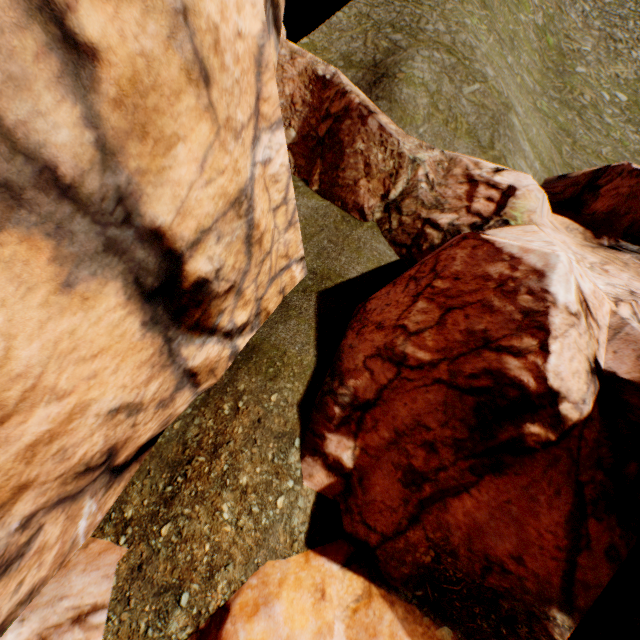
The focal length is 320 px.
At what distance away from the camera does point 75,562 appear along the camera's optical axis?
5.75 metres

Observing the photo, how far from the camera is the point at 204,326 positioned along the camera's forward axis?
20.9 feet

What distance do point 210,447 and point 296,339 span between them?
3.32 meters

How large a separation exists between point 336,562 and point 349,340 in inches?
184

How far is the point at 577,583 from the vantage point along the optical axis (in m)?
4.86

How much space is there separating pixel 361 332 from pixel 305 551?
15.9 ft

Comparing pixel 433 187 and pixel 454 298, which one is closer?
pixel 454 298

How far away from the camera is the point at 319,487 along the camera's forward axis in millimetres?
6789

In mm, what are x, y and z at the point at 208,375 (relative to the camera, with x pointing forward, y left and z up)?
(7609, 2651, -1320)

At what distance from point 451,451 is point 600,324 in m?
4.20

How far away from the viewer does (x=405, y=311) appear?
7.67 metres

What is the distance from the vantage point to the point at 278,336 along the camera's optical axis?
8742mm

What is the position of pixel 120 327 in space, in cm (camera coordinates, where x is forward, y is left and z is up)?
(432, 269, -10)

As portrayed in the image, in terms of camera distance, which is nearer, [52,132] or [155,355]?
[52,132]

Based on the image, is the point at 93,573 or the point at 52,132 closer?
the point at 52,132

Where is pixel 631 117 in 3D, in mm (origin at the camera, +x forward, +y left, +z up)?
(21953, -21370, 13892)

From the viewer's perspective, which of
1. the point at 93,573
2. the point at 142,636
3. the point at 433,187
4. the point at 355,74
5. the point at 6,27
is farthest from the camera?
the point at 355,74

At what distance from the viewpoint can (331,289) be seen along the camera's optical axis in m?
9.79

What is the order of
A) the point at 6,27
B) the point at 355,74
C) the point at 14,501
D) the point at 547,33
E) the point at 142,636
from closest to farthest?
the point at 6,27 → the point at 14,501 → the point at 142,636 → the point at 355,74 → the point at 547,33

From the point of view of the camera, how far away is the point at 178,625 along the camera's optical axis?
5352mm

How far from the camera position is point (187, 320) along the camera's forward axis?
18.8 ft

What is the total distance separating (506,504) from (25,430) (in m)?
7.03

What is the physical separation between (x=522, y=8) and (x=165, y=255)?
110ft
